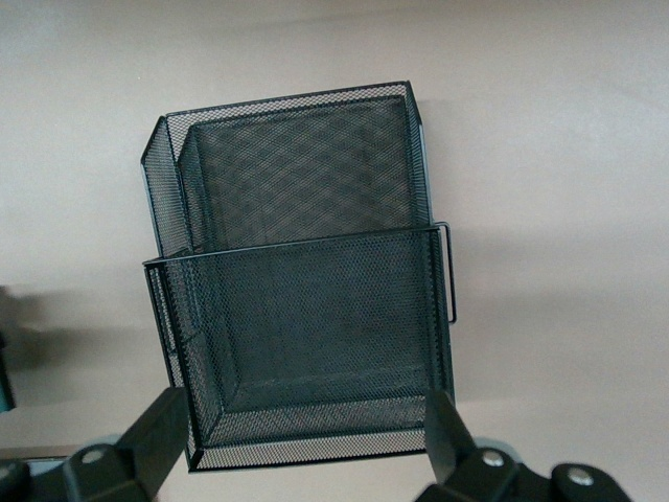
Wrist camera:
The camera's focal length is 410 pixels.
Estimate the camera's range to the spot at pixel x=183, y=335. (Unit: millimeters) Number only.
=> 379
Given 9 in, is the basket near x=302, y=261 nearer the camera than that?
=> No.
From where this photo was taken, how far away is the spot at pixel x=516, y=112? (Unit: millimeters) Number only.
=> 447
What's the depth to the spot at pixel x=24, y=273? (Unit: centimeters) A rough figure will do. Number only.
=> 50
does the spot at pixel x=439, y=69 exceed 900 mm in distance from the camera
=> No.
